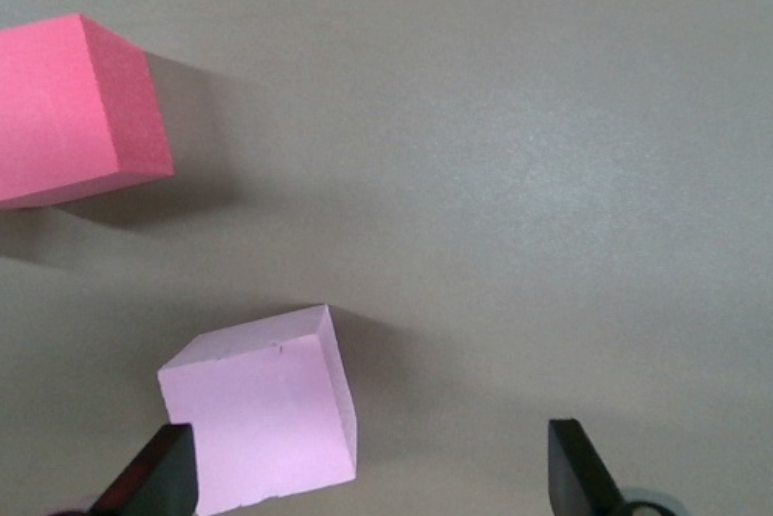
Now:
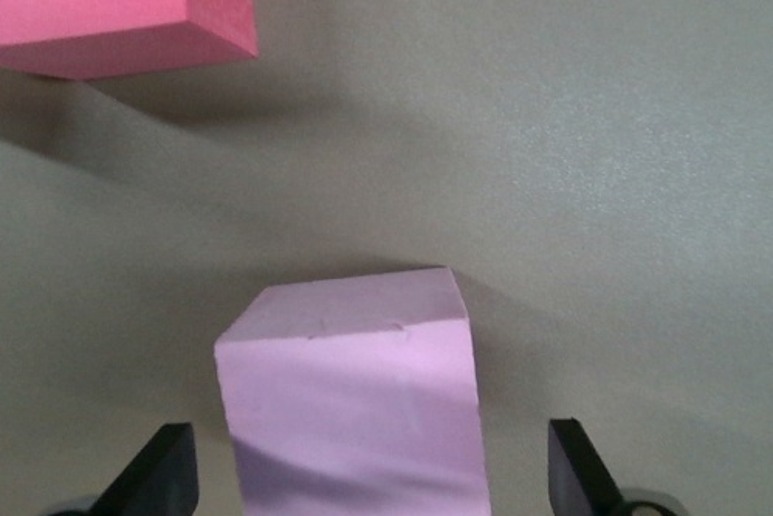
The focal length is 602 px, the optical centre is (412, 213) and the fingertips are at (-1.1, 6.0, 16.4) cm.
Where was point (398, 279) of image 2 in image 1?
[287, 316]
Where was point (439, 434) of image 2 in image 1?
[308, 411]
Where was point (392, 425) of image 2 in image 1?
[278, 409]
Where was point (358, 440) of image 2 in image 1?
[258, 423]
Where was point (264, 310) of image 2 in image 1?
[193, 348]
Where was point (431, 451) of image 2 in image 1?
[305, 424]
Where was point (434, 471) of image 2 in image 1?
[309, 437]
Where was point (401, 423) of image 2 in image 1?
[284, 408]
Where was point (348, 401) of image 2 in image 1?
[248, 397]
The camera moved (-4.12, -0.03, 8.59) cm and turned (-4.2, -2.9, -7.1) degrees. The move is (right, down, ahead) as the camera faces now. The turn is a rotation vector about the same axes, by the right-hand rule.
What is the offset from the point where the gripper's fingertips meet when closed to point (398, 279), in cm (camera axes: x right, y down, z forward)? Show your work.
Match in image 1: (287, 316)
Lens distortion: small
Corrected for the turn = (287, 316) rotated by (4.2, 2.9, 7.1) degrees = (311, 256)
Shift in x = 311 - 398 = -87 px
Pixels from centre = 311 - 412 = -101 px
Depth = (focal length × move right - pixels from centre × move ahead) / shift = (602 × (-4.12) - (-101) × 8.59) / (-87) = (-2480.24 - (-867.59)) / (-87) = -1612.65 / (-87) = 18.5 cm
Right of the camera = (x - centre x) × depth / focal length = (398 - 412) × 18.5 / 602 = -0.4 cm
Down from the camera = (y - centre y) × depth / focal length = (279 - 213) × 18.5 / 602 = 2.0 cm
From the fingertips = (right, down, depth) - fingertips = (-0.4, 2.0, 18.5) - (-1.1, 6.0, 16.4) = (0.7, -4.0, 2.1) cm
If I closed now, would that point be between the fingertips? no
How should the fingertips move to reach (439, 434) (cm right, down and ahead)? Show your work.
Match in image 1: (308, 411)
Lens distortion: small
Corrected for the turn = (308, 411) rotated by (4.2, 2.9, 7.1) degrees = (321, 350)
Shift in x = 321 - 439 = -118 px
Pixels from centre = 321 - 412 = -91 px
Depth = (focal length × move right - pixels from centre × move ahead) / shift = (602 × (-4.12) - (-91) × 8.59) / (-118) = (-2480.24 - (-781.69)) / (-118) = -1698.55 / (-118) = 14.4 cm
Right of the camera = (x - centre x) × depth / focal length = (439 - 412) × 14.4 / 602 = 0.6 cm
Down from the camera = (y - centre y) × depth / focal length = (434 - 213) × 14.4 / 602 = 5.3 cm
From the fingertips = (right, down, depth) - fingertips = (0.6, 5.3, 14.4) - (-1.1, 6.0, 16.4) = (1.7, -0.7, -2.0) cm
If I closed now, would that point be between the fingertips? yes
